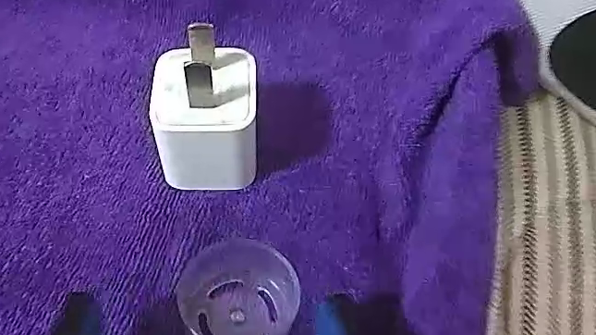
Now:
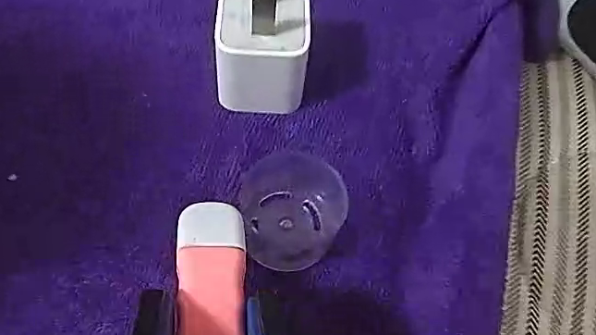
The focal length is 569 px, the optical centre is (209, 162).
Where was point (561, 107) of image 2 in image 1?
[546, 157]
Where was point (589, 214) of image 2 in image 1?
[584, 270]
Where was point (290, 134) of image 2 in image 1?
[243, 213]
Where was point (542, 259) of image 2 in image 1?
[531, 328]
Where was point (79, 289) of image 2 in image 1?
out of view
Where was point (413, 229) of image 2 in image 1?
[383, 310]
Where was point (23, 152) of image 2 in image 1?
out of view
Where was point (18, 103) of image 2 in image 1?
out of view
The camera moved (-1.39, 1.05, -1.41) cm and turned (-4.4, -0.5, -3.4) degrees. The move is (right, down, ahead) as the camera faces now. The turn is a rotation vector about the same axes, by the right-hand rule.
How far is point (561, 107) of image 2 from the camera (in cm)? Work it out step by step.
Same point in image 1: (546, 157)
Lens distortion: too large to triangulate
Depth ≈ 17.2 cm
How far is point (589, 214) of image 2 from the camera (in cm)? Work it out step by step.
Same point in image 1: (584, 270)
Lens distortion: too large to triangulate
Depth ≈ 15.3 cm
